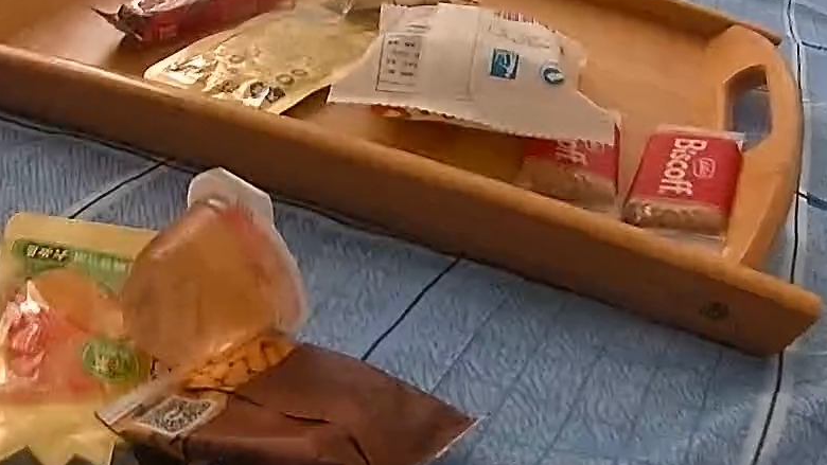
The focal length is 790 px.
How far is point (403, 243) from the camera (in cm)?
24.8
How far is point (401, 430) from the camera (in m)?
0.166
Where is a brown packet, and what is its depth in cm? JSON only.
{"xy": [329, 426], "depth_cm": 16.4}
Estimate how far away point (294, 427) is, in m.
0.164
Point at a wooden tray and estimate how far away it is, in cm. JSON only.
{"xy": [329, 166], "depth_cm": 24.3}
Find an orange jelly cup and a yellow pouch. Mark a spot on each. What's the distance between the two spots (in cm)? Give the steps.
Orange jelly cup: pixel (212, 282), depth ≈ 18.1 cm
Yellow pouch: pixel (32, 378), depth ≈ 17.1 cm
Difference in the image plane ≈ 4.7 cm
Depth difference = 18.1 - 17.1 = 1.0 cm
Total distance = √(difference in the image plane² + depth difference²) = √(4.7² + 1.0²) = 4.8 cm
